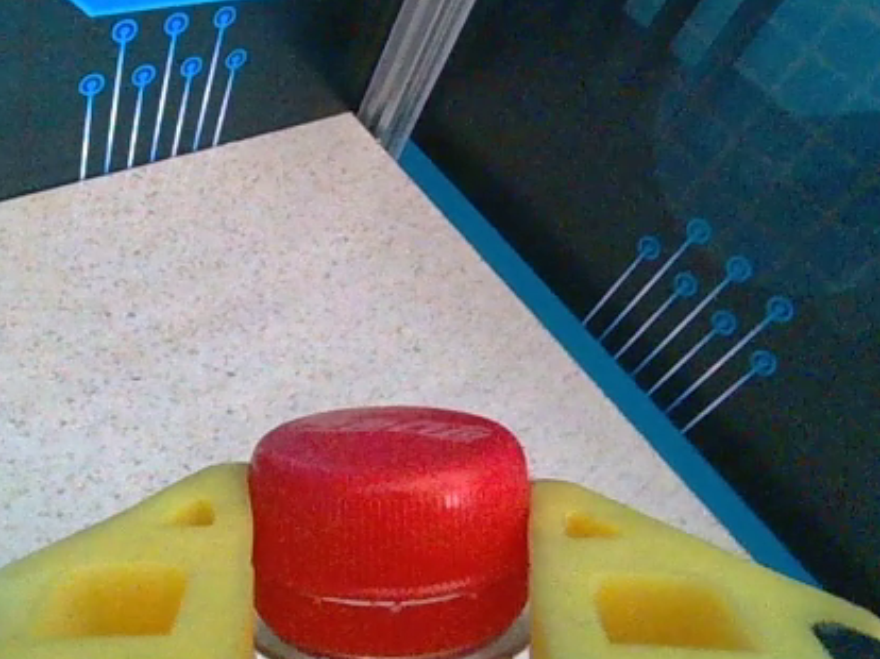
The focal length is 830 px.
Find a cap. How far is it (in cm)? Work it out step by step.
Location: (387, 509)
Edges: (254, 531), (526, 531)
Size in the image = 526 - 254 = 272 px
True size ≈ 2.6 cm
Depth = focal length × true size / size in the image = 830 × 2.6 / 272 = 7.9 cm
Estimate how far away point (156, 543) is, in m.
0.075
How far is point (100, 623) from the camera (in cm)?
7.1
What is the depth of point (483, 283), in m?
0.652
